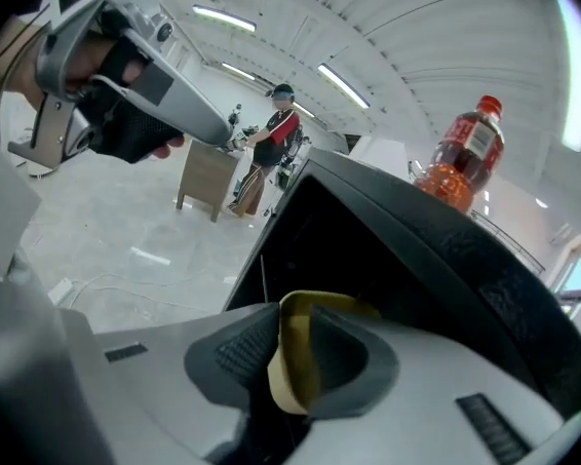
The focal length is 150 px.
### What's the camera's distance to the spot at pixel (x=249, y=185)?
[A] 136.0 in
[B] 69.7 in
B

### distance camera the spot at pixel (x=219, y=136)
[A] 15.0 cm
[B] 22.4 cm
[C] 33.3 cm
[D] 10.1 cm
D

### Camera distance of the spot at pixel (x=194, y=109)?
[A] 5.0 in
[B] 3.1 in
B

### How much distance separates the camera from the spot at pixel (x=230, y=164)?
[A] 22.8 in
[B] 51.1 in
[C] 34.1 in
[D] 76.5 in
B

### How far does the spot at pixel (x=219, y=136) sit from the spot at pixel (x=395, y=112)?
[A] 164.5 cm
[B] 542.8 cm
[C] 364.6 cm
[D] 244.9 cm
C

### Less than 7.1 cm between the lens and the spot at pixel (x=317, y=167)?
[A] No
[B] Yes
A

